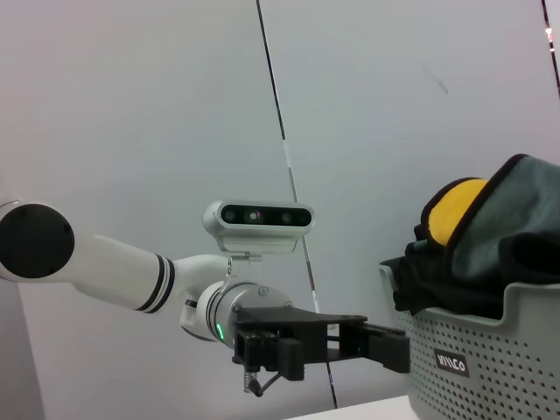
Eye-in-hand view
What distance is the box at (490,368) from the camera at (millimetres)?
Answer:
462 millimetres.
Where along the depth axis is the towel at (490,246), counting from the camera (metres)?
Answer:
0.470 metres.
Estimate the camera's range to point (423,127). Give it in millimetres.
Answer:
740 millimetres.
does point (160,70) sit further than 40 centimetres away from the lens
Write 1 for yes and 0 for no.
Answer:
1
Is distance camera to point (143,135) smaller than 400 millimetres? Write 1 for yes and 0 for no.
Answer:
0
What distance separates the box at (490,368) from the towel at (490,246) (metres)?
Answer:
0.106 metres.
